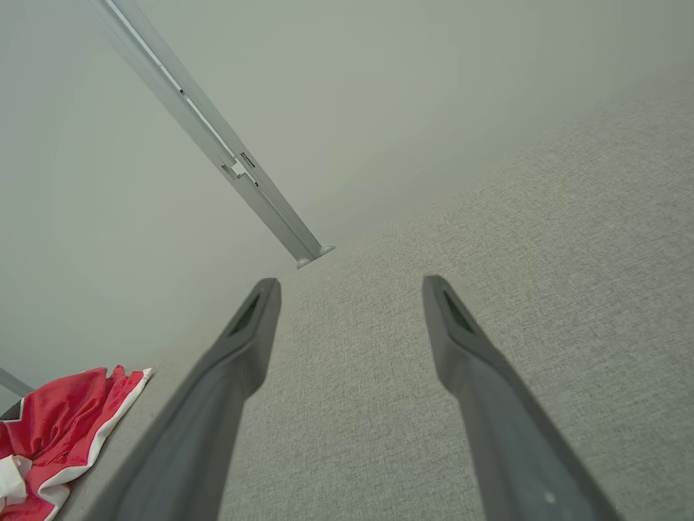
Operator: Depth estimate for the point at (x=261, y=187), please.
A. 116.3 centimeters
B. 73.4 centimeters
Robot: B.
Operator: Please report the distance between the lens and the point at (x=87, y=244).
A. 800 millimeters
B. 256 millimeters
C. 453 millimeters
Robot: A.
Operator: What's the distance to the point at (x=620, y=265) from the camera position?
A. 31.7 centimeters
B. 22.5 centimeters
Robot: B.
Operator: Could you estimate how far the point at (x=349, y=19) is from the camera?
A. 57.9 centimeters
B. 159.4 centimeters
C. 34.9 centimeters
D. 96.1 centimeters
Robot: A.
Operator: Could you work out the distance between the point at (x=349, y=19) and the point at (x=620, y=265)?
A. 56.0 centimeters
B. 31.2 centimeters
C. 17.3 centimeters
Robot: A.
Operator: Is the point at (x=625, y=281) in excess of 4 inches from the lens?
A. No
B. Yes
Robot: B.
